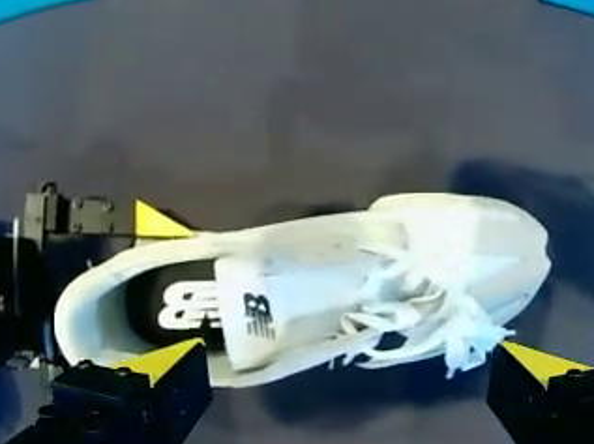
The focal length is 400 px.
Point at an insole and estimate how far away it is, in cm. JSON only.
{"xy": [167, 300], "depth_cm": 20.9}
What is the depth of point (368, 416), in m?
0.26
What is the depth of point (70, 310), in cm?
14.1
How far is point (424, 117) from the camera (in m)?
0.29
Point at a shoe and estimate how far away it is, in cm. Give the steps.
Position in the image: (433, 268)
Edge pixels: (298, 219), (306, 367)
Apparent size = sqrt((306 - 298)**2 + (367 - 219)**2) = 148 px
Actual size ~ 7.4 cm
Depth = focal length * actual size / apparent size = 400 * 7.4 / 148 = 20.0 cm
